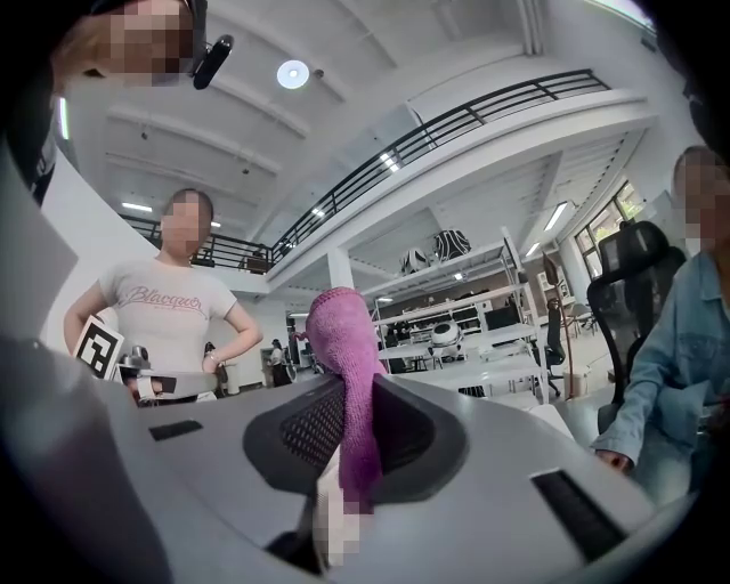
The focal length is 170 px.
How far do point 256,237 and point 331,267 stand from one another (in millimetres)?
4919

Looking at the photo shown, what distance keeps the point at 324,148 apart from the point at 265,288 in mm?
3721

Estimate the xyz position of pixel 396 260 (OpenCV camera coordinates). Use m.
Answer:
(0.789, -0.702, 4.078)

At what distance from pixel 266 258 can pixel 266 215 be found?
5.799 ft

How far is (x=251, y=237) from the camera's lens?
5673 mm

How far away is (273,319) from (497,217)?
6258mm

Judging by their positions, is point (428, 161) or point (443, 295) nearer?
point (428, 161)

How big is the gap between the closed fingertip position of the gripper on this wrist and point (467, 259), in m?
1.829

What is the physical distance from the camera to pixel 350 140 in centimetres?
299.9

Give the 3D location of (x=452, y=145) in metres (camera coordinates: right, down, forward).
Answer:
(0.963, -1.572, 1.423)

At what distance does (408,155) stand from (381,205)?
982mm

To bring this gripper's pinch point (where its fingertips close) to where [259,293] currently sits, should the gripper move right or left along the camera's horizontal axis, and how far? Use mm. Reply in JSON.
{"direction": "left", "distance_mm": 2604}

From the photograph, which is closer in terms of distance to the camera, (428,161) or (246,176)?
(428,161)

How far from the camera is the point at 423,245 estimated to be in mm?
3523

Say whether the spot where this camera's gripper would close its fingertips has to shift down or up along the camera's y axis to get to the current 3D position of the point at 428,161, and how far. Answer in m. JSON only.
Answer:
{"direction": "up", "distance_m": 1.487}

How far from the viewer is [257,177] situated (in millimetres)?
4402

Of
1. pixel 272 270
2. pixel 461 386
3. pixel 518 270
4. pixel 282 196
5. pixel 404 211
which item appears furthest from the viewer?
pixel 282 196

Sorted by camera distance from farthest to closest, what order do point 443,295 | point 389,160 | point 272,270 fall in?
point 443,295, point 272,270, point 389,160

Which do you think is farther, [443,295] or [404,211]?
[443,295]

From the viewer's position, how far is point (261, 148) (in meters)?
3.724

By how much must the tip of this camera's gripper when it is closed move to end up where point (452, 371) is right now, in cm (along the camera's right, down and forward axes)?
(116.0, 101.1, 186.8)

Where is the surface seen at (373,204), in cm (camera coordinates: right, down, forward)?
(12.9, -111.7, 212.3)

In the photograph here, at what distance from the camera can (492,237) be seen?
3.353 metres

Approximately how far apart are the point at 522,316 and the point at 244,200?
7846mm

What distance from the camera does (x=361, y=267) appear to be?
3812mm

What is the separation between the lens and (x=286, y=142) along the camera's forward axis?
379.1 centimetres

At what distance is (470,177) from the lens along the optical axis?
1446mm
